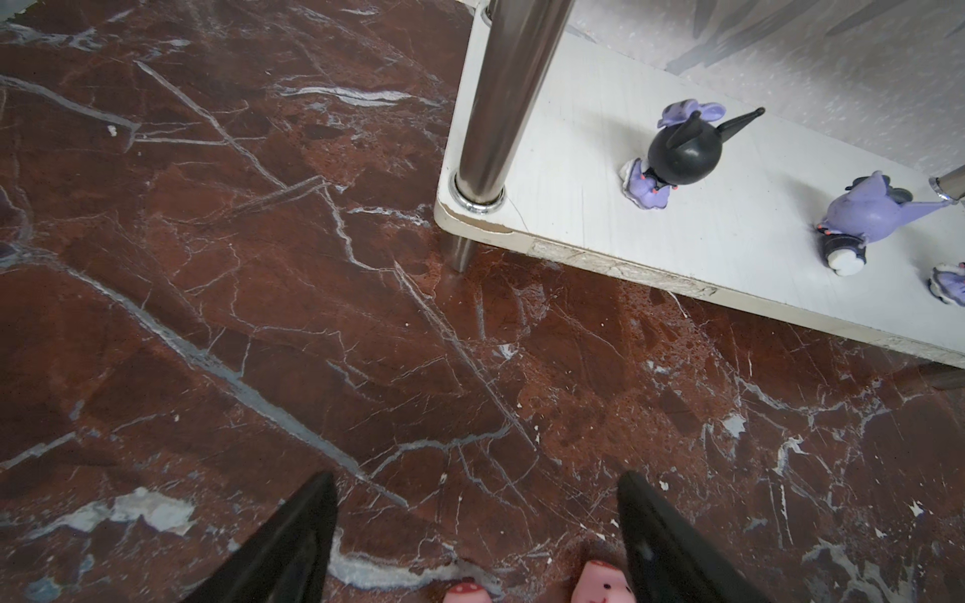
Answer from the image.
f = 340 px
Distance and direction, both horizontal and vertical, from the gripper's aim to the black-and-lilac figurine near (x=685, y=152)? [centimetres]
Go 10.6 centimeters to the right and 7.3 centimeters up.
From the fingertips, how would one move along the gripper's axes to arrive at the pink pig near (x=594, y=581)? [centimetres]
5.6 centimeters to the right, 10.1 centimeters down and 2.6 centimeters forward, gripper frame.
Suppose you drive the end effector forward by 8 centimeters. Would you still come up short of the black-and-lilac figurine near (x=685, y=152)?
yes
